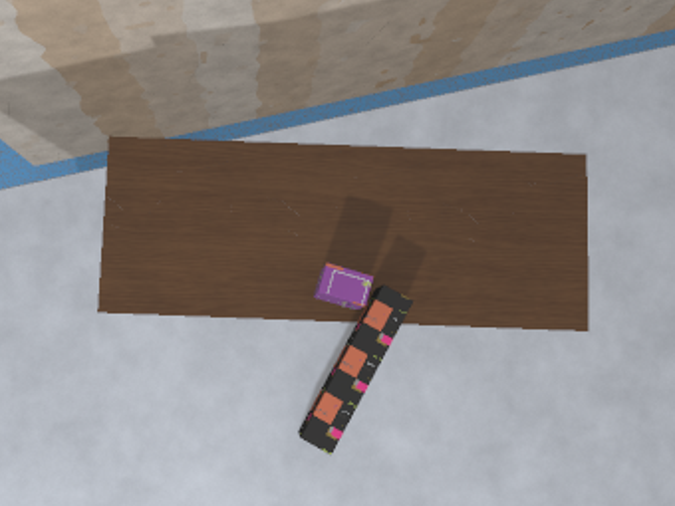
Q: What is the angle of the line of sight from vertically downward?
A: 9 deg
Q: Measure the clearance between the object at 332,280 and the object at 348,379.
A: 9 millimeters
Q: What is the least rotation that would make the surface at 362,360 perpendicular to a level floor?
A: 90 deg
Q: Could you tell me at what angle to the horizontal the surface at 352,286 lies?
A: 0 deg
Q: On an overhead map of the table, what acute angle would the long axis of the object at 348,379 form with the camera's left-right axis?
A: 62 deg
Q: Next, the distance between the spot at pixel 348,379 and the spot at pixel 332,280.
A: 129 millimeters
